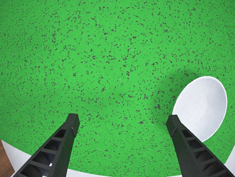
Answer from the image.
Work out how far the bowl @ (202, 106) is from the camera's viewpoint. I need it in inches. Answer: 6.9 inches
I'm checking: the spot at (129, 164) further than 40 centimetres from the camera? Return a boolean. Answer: false
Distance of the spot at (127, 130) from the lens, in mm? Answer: 192 millimetres
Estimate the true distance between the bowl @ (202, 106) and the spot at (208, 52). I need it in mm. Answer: 96 millimetres
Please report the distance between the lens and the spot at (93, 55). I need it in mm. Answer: 175 millimetres
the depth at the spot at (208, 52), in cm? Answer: 16.2 centimetres
